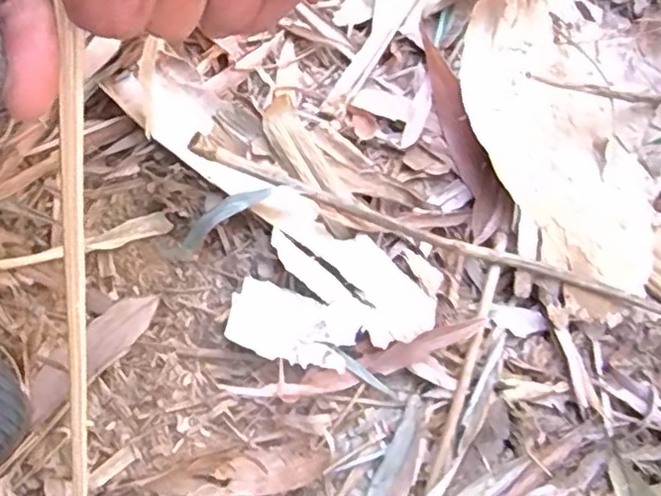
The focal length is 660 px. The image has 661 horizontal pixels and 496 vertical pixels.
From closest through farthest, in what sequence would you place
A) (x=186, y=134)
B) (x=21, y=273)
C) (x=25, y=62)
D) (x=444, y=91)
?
(x=25, y=62)
(x=21, y=273)
(x=186, y=134)
(x=444, y=91)

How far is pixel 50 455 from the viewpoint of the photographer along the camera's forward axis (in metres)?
0.458

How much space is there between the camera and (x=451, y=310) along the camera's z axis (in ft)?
1.952

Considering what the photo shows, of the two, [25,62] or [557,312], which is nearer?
[25,62]

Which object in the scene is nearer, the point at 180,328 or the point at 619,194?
the point at 180,328

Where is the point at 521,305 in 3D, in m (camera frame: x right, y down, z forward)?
(0.175, 0.052, 0.619)

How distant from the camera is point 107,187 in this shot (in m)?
0.555

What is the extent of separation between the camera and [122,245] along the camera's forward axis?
0.545m

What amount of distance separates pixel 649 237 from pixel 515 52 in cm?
23.7

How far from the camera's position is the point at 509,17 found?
66.4 centimetres

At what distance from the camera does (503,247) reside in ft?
1.985

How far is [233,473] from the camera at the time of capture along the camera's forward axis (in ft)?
1.591

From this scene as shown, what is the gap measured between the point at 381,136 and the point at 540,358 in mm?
253

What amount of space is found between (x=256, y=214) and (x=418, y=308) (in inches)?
6.24

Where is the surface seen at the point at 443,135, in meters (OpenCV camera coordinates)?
(0.112, -0.112, 0.666)

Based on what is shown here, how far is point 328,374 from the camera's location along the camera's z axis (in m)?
0.532

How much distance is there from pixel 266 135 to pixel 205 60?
111 mm

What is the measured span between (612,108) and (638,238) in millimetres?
147

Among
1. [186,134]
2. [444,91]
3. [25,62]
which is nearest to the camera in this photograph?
[25,62]

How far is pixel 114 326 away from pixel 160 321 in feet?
0.118

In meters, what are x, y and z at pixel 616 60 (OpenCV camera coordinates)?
(0.323, -0.213, 0.768)

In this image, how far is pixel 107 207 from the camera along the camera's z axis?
0.555 metres

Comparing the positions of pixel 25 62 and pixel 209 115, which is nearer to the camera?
pixel 25 62
